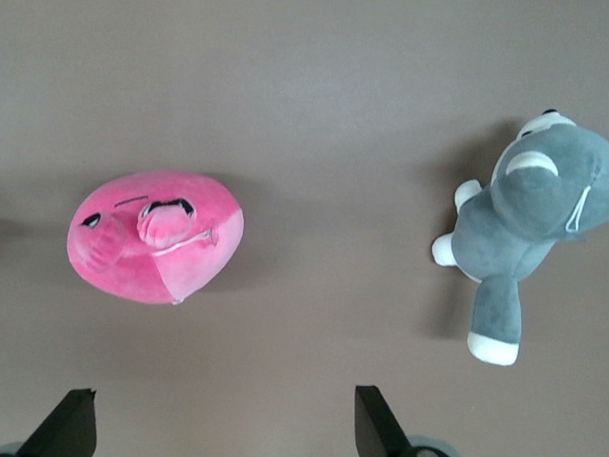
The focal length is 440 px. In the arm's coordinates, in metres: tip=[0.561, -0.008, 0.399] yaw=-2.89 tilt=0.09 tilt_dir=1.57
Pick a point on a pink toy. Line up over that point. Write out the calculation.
Pink toy: at (149, 238)
Going straight down, the gripper lands at: (250, 215)
Offset right in the picture ≈ -0.079 m
Offset up in the picture ≈ 0.013 m, ignoring height (the point only appears below the landing spot because of the viewpoint)
Picture right, in the arm's axes = (cos(yaw), sin(yaw)) = (cos(-2.89), sin(-2.89)) = (-0.969, -0.249)
Picture up, in the arm's axes = (-sin(yaw), cos(yaw)) = (0.249, -0.969)
Move = offset right × picture right + offset up × picture up = -0.079 × (-0.969, -0.249) + 0.013 × (0.249, -0.969) = (0.080, 0.007) m
New position = tip + move = (0.561, -0.008) + (0.080, 0.007) = (0.641, -0.001) m
Distance to move = √(0.080² + 0.007²) = 0.080 m
Lined up already (within 0.02 m)? 0.080 ≥ 0.02, so no
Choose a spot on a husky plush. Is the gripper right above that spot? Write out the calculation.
Husky plush: at (552, 189)
Going straight down, the gripper lands at: (250, 215)
Offset right in the picture ≈ 0.280 m
Offset up in the picture ≈ 0.047 m
Picture right, in the arm's axes = (cos(yaw), sin(yaw)) = (cos(-2.89), sin(-2.89)) = (-0.969, -0.249)
Picture up, in the arm's axes = (-sin(yaw), cos(yaw)) = (0.249, -0.969)
Move = offset right × picture right + offset up × picture up = 0.280 × (-0.969, -0.249) + 0.047 × (0.249, -0.969) = (-0.260, -0.115) m
New position = tip + move = (0.561, -0.008) + (-0.260, -0.115) = (0.301, -0.123) m
Distance to move = √((-0.260)² + (-0.115)²) = 0.284 m
Lined up (within 0.02 m)? 0.284 ≥ 0.02, so no
